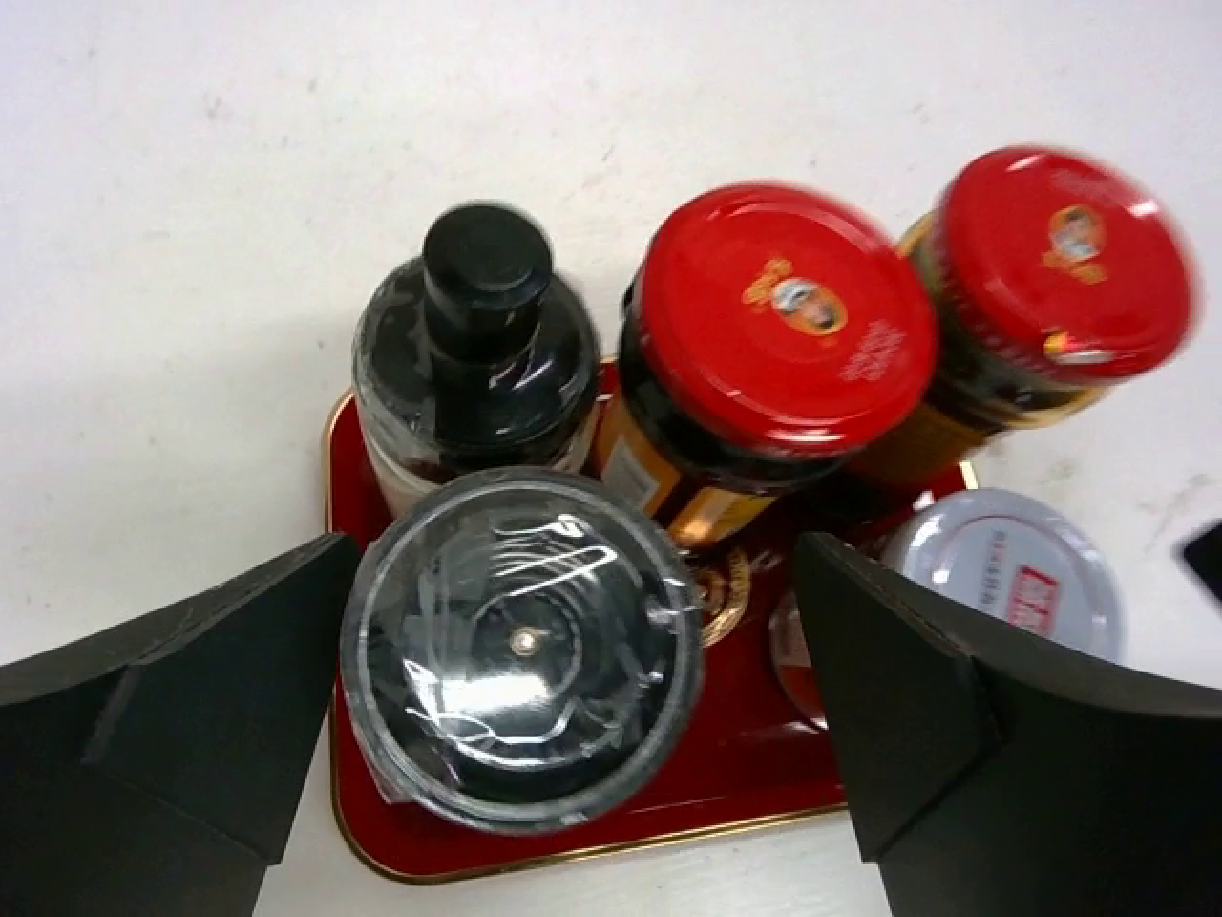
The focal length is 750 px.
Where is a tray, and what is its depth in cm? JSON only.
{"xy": [711, 791], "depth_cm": 25.1}
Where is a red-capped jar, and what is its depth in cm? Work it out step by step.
Location: (778, 342)
Edge pixels: (655, 233), (828, 473)
Apparent span = √((828 - 655)² + (473 - 233)²) = 296 px
Actual span ≈ 6.5 cm
Distance from the camera = focal length × actual span / apparent span = 750 × 6.5 / 296 = 16.5 cm
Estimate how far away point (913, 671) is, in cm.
9.4
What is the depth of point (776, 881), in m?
0.24
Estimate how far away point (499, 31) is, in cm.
35.8
